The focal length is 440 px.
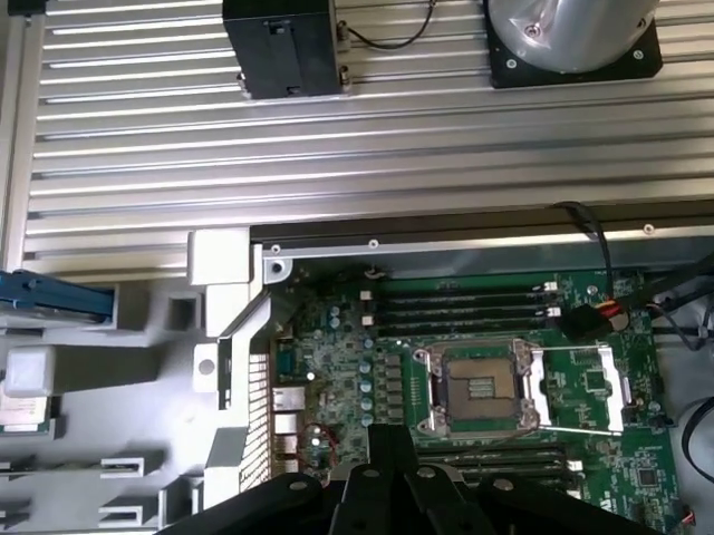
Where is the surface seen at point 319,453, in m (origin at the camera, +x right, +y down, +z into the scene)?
(-0.029, 0.142, 0.345)

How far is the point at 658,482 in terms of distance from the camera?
1.106 feet

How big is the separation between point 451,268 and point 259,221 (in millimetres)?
181

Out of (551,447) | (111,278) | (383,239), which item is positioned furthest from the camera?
(111,278)

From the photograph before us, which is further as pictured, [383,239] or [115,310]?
[115,310]

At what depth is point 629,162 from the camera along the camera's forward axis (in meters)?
0.401

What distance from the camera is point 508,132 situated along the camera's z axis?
41.1cm

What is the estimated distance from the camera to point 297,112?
1.388 ft

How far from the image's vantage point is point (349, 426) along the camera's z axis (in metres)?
0.351

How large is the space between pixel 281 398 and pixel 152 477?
0.145m

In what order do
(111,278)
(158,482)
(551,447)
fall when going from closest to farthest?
(551,447)
(158,482)
(111,278)

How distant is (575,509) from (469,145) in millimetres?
365

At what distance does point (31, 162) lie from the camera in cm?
43.0

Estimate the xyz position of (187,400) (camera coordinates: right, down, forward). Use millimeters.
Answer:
(-145, 110, 376)

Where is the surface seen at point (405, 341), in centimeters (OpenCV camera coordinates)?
(4.1, 5.7, 36.1)

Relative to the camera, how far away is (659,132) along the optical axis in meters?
0.405

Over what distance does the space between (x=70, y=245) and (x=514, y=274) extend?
407mm

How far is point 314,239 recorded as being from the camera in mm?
224

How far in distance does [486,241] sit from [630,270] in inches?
8.43

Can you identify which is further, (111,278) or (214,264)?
(111,278)

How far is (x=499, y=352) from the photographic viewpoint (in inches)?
14.05

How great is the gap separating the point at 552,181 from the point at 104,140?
1.419ft
